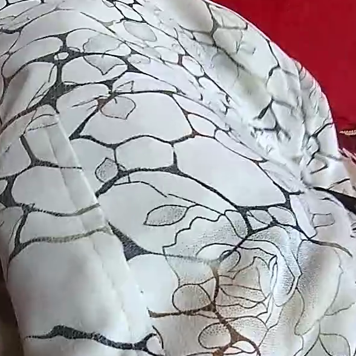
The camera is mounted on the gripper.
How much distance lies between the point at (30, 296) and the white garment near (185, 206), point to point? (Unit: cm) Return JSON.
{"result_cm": 5.5}
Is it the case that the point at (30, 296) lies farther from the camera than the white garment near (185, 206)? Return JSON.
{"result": false}
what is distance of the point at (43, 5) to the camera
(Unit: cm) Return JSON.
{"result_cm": 19.0}
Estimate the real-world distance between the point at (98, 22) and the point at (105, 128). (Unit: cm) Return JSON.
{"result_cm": 8.4}
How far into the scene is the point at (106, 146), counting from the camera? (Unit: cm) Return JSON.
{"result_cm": 12.6}
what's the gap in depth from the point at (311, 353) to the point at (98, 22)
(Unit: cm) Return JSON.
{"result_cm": 6.8}
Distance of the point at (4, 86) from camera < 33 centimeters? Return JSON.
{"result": true}
